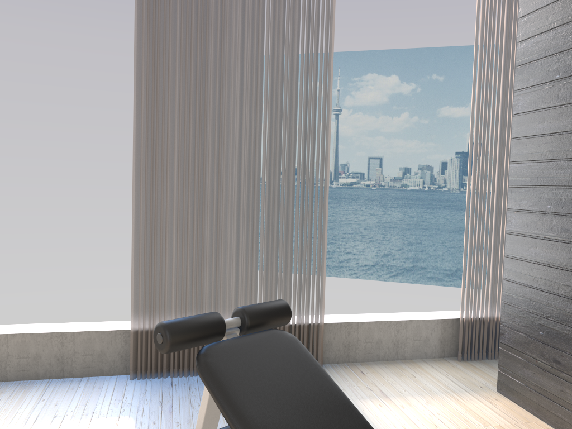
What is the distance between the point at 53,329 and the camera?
2.75 m

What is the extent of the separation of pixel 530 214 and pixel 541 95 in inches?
23.4

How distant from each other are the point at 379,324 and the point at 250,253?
97 cm

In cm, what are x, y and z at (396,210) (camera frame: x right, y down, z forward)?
(701, -23, 3148)

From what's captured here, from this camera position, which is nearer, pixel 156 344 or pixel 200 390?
pixel 156 344

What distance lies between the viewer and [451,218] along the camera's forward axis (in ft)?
100

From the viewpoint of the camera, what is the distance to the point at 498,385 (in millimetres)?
2728

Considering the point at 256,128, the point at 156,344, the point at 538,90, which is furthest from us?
the point at 256,128

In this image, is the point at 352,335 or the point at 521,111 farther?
the point at 352,335

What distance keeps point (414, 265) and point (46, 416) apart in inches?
1202

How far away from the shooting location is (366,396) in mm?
2622

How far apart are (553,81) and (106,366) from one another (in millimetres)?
2767

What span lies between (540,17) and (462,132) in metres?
29.5

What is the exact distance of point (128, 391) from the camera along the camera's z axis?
2.60 metres

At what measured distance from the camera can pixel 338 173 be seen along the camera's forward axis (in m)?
32.4

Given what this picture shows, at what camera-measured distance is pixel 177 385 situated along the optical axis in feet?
8.85

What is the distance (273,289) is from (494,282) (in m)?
1.46

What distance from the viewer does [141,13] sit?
2.66 m

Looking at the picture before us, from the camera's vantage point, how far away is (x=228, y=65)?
2761 millimetres

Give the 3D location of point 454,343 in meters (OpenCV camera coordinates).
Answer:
(1.11, 0.86, 3.28)

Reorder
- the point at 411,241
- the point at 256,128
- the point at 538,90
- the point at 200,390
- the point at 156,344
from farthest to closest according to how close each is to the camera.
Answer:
the point at 411,241
the point at 256,128
the point at 200,390
the point at 538,90
the point at 156,344

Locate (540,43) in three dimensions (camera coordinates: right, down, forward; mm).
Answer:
(1265, -849, 2457)
